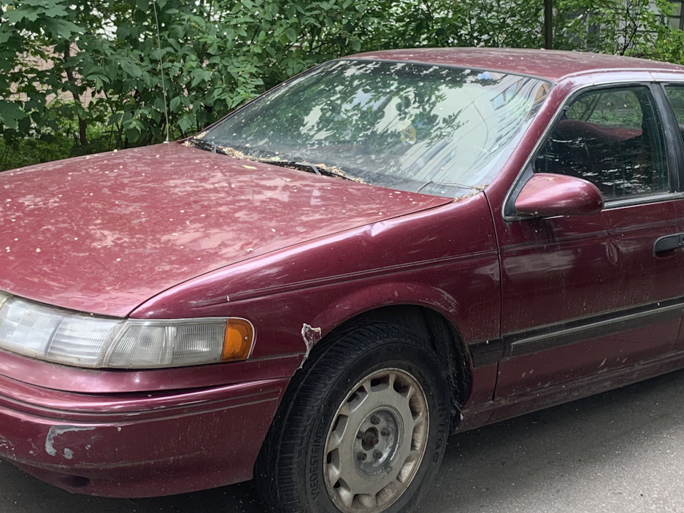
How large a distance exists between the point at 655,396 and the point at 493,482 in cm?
142

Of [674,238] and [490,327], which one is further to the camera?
[674,238]

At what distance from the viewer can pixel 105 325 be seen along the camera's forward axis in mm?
2779

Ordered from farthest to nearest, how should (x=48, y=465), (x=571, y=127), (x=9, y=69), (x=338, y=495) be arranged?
1. (x=9, y=69)
2. (x=571, y=127)
3. (x=338, y=495)
4. (x=48, y=465)

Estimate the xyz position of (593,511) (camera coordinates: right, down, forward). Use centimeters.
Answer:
(91, 92, 377)

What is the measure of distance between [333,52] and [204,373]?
18.4ft

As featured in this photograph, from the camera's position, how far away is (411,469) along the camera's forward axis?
3.50 m

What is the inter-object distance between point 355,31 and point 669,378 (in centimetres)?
398

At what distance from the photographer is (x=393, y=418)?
11.2 ft

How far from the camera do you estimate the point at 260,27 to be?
718cm

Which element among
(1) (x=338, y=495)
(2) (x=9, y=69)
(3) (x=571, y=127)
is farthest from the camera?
(2) (x=9, y=69)

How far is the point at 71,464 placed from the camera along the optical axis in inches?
108

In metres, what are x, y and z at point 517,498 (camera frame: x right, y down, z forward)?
(0.64, 0.89, 3.83)

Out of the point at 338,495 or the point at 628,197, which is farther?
the point at 628,197

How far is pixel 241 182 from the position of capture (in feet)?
12.3

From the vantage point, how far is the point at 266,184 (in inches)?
146

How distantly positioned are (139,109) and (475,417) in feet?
13.2

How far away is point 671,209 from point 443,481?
1447mm

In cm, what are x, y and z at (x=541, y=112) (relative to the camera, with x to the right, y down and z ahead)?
(75, -54, 386)

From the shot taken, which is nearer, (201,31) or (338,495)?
(338,495)

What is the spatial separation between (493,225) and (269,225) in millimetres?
808

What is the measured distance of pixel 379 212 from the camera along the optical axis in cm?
336

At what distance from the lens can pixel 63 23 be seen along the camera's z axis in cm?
610
